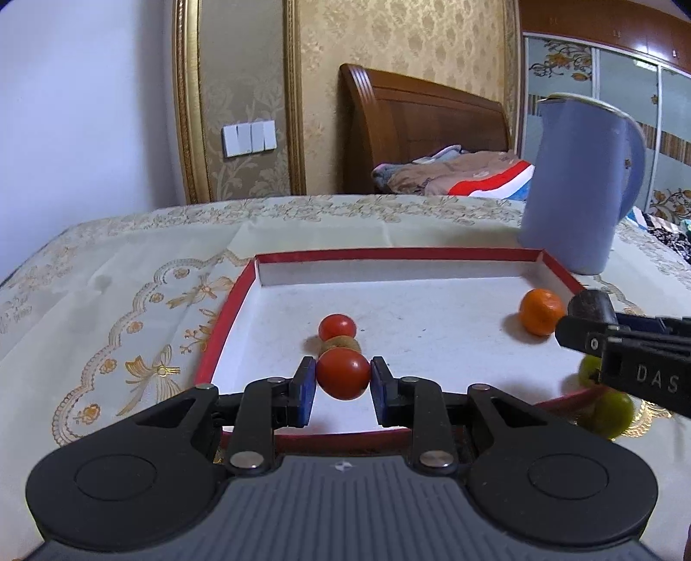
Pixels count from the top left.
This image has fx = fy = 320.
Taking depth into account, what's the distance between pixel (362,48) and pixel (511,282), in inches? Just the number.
48.3
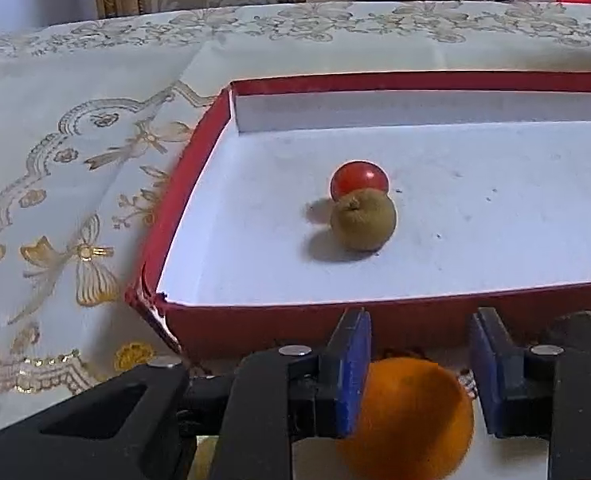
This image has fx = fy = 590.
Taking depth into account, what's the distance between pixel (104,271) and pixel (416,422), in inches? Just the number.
6.7
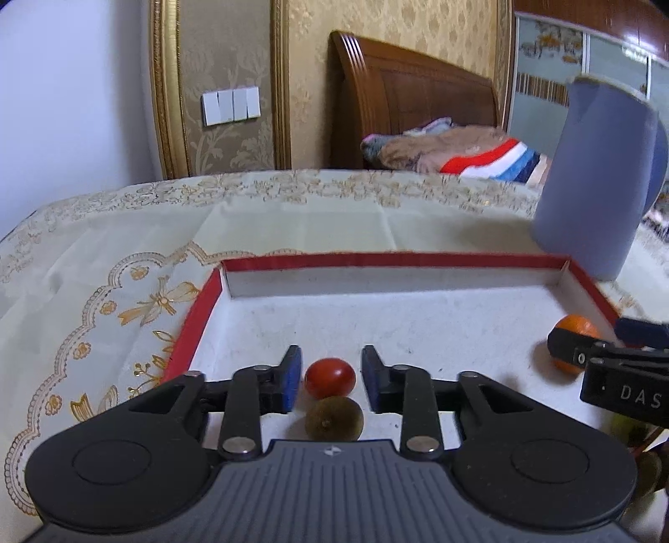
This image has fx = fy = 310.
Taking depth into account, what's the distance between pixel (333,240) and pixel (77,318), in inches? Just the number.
10.4
